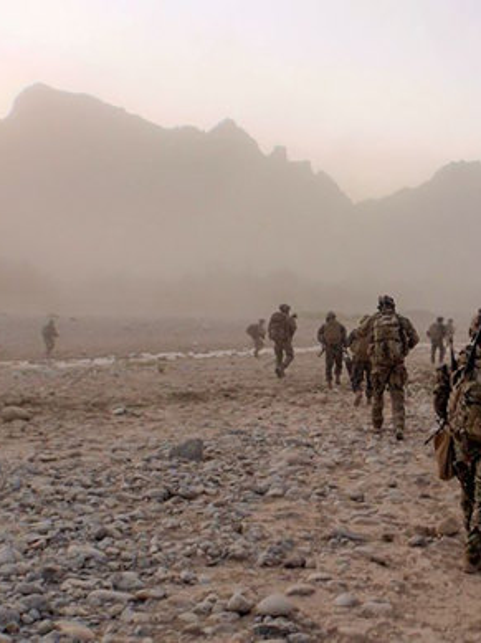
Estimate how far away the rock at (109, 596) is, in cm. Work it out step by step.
Edge pixels: (87, 596), (132, 596)
True size ≈ 36.2 cm
Size in pixels = 132 − 87 = 45 px
Focal length ≈ 600 px
Depth = focal length × true size / size in pixels = 600 × 36.2 / 45 = 482.7 cm
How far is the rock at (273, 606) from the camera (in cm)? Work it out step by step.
Edge pixels: (254, 609), (297, 609)
True size ≈ 34.4 cm
Size in pixels = 297 − 254 = 43 px
Depth = focal length × true size / size in pixels = 600 × 34.4 / 43 = 480.0 cm
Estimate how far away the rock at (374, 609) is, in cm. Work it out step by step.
Edge pixels: (360, 607), (393, 609)
True size ≈ 27.8 cm
Size in pixels = √((393 − 360)² + (609 − 607)²) = 33 px
Depth = focal length × true size / size in pixels = 600 × 27.8 / 33 = 505.5 cm
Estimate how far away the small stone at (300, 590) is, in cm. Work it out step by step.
Edge pixels: (285, 590), (315, 590)
True size ≈ 26.3 cm
Size in pixels = 315 − 285 = 30 px
Depth = focal length × true size / size in pixels = 600 × 26.3 / 30 = 526.0 cm
